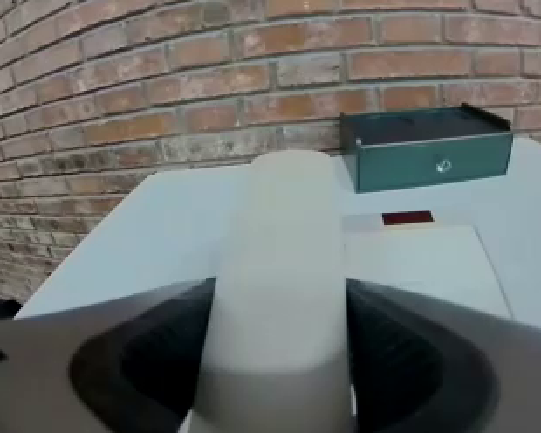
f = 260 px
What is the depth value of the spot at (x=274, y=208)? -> 108 millimeters
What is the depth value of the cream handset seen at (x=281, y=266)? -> 92 millimeters
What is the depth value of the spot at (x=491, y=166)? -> 314 millimeters
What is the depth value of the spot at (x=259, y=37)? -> 364 millimeters
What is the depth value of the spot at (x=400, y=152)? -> 316 millimeters
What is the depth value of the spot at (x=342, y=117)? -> 415 millimeters
